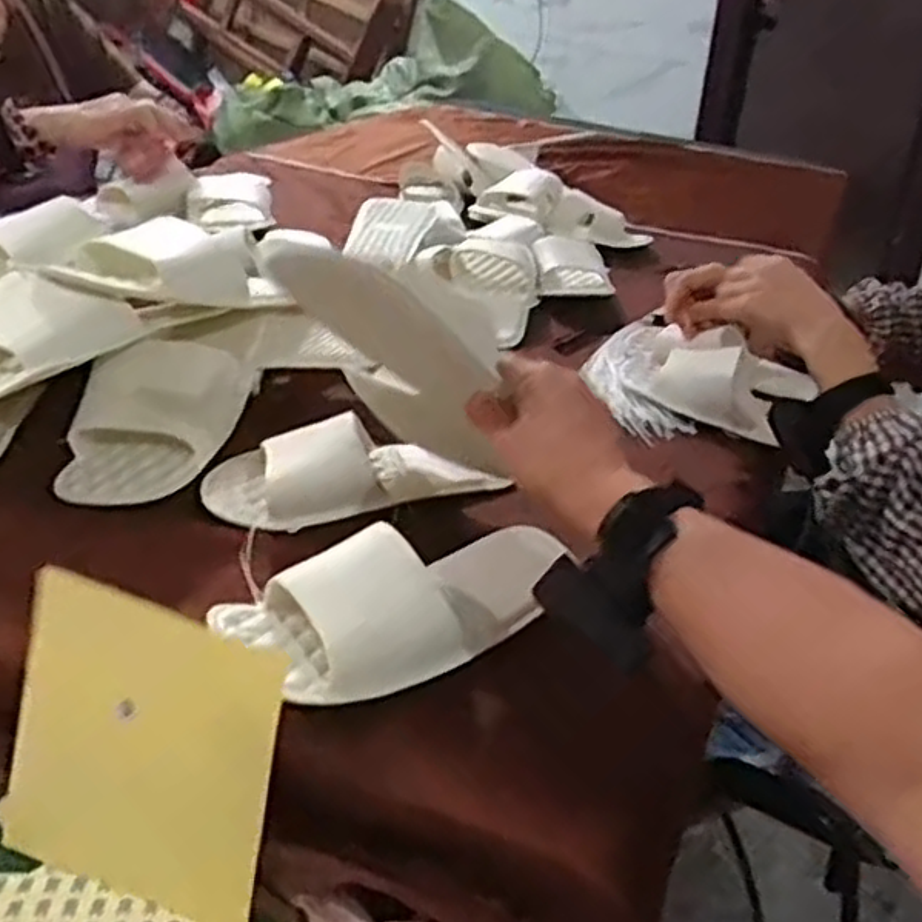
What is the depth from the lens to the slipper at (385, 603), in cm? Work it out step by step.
Opposite edges: (282, 695), (565, 545)
Actual span across the line of sight ~ 19.6 cm
Span in the image = sqrt((565 - 282)**2 + (695 - 545)**2) = 320 px
Focal length ~ 940 px
Distance = focal length * actual span / span in the image = 940 * 19.6 / 320 = 57.6 cm
